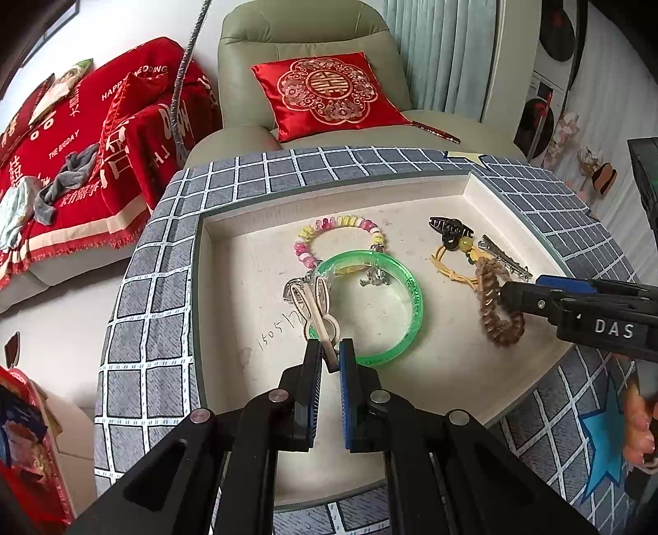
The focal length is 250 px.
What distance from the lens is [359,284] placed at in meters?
0.18

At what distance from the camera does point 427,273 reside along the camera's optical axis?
0.621 feet

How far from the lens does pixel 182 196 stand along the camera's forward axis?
0.27 meters

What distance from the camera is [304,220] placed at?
0.23m

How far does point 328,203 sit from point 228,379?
16.6 centimetres

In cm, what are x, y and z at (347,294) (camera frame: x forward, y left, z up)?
(17.6, -1.1, -0.9)

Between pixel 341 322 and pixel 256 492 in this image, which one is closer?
pixel 256 492

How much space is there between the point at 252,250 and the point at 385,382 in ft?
0.47

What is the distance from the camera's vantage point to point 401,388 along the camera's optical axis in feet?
0.45

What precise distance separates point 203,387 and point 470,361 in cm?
16.2

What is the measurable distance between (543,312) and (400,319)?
0.329ft

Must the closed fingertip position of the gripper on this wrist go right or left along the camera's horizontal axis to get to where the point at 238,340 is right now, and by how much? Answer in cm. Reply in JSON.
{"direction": "left", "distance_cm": 6.1}

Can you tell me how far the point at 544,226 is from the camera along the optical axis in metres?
0.25

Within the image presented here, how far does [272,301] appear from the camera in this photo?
173mm

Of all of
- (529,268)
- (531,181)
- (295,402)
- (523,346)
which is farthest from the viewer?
(531,181)

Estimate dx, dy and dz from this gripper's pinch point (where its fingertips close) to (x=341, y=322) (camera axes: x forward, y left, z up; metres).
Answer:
(0.033, -0.007, 0.008)

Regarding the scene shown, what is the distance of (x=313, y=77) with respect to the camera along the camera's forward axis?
0.60 metres

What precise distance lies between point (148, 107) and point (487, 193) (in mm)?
918

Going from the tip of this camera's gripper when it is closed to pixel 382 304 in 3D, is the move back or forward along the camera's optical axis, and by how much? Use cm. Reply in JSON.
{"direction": "forward", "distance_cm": 4.2}

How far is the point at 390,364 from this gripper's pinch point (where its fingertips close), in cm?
4.3

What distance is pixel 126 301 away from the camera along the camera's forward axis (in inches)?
6.68

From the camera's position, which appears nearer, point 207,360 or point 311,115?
point 207,360

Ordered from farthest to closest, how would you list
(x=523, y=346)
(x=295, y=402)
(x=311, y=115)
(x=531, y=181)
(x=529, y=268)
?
(x=311, y=115)
(x=531, y=181)
(x=529, y=268)
(x=523, y=346)
(x=295, y=402)

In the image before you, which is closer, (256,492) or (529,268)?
(256,492)

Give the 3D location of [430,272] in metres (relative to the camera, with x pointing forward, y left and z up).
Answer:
(0.191, -0.078, 0.007)

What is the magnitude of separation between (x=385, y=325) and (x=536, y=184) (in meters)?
0.43

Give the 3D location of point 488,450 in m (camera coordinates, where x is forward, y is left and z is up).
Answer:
(0.049, -0.044, -0.047)
